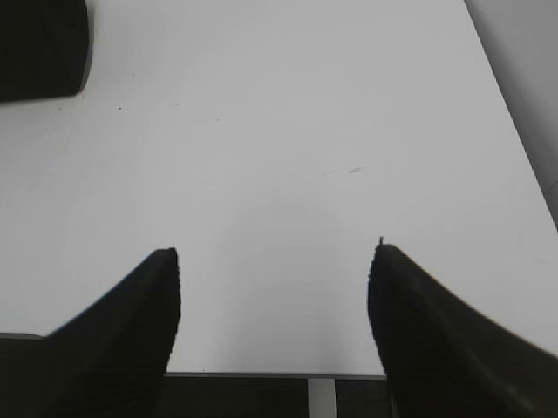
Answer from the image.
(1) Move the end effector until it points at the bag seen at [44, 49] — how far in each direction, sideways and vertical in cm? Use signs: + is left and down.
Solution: +20, -3
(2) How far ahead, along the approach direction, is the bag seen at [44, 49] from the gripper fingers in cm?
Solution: 30
